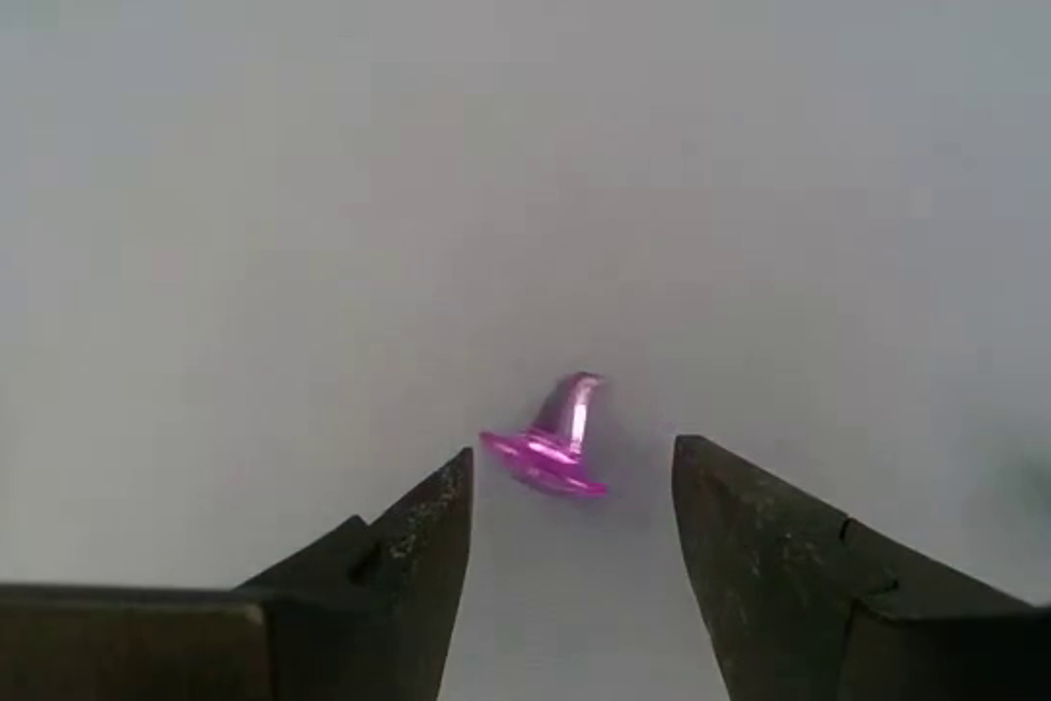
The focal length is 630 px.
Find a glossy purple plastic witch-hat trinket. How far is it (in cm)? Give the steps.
Position in the image: (549, 439)
Opposite edges: (483, 441), (582, 436)
Size in the image = √((582 − 483)² + (441 − 436)²) = 99 px
True size ≈ 1.8 cm
Distance = focal length × true size ÷ size in the image = 630 × 1.8 ÷ 99 = 11.5 cm
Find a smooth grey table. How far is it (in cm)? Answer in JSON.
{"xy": [164, 232], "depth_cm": 12.6}
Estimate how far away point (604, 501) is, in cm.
11.3
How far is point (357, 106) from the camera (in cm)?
12.6
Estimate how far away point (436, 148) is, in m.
0.12
